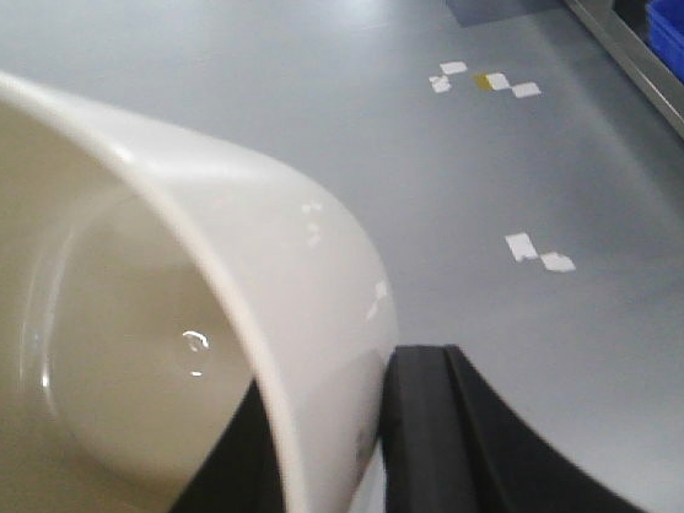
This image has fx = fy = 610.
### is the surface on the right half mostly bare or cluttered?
mostly bare

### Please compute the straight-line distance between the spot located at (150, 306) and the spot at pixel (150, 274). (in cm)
approximately 1.0 centimetres

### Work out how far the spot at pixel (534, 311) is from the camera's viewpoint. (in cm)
approximately 117.5 centimetres

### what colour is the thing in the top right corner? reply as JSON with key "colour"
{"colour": "blue"}

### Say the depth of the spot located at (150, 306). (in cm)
approximately 18.9 centimetres

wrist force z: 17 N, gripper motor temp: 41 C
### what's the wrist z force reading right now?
The wrist z force is 17 N.

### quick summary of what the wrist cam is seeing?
A close-up of a pale, glossy, rounded hollow object on the left with a black gripper part in front of it, over a smooth grey surface with small white patches.

